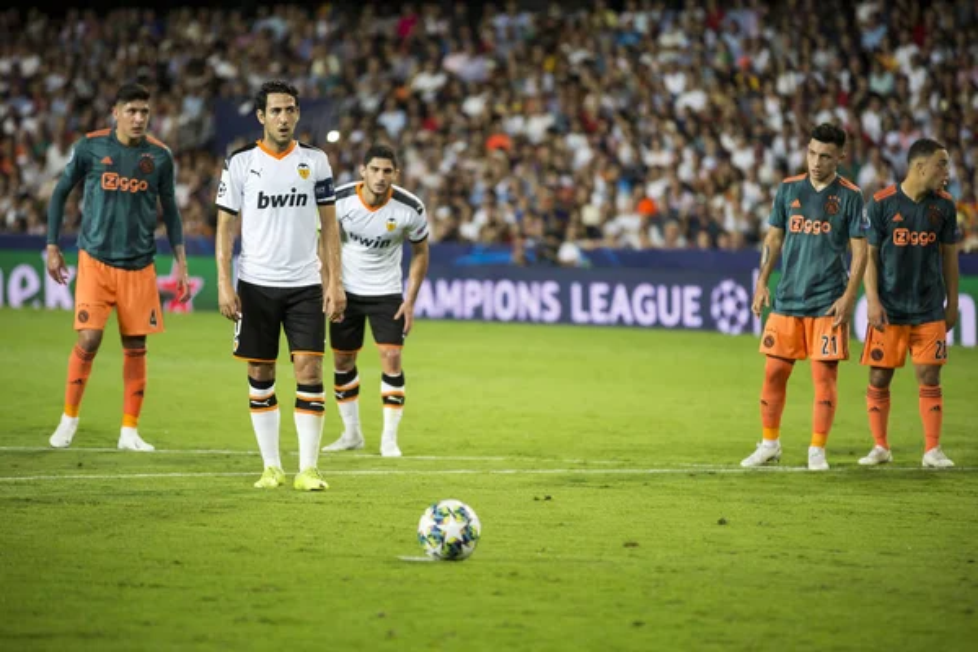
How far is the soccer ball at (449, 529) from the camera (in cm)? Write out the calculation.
Endpoints: (416, 530), (481, 530)
Actual size ≈ 29.9 cm
Size in the image = 481 − 416 = 65 px
Focal length ≈ 3210 px
Distance = focal length × actual size ÷ size in the image = 3210 × 29.9 ÷ 65 = 1476.6 cm
